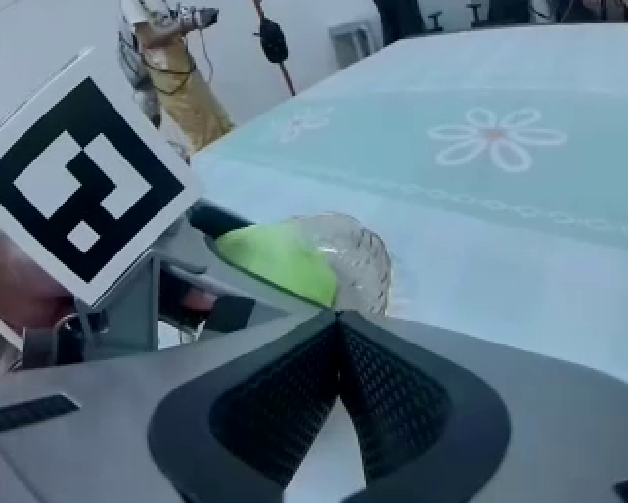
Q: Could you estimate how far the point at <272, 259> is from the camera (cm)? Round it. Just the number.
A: 19
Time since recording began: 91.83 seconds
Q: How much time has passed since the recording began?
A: 91.83 seconds have passed since the recording began.
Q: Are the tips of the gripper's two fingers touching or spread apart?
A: Touching, or nearly so
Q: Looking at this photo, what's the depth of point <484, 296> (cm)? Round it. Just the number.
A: 17
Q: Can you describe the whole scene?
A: A gripper with dark, textured fingers is in the foreground, with a black and white square marker to its left. Beyond it is a large table with a pale blue and teal flower-patterned covering, holding a clear bowl-like item beside something bright green. In the background, a figure in a yellowish apron-like garment stands near a pale wall.
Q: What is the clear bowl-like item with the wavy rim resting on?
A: It is resting on the table covered with a pale blue cloth.
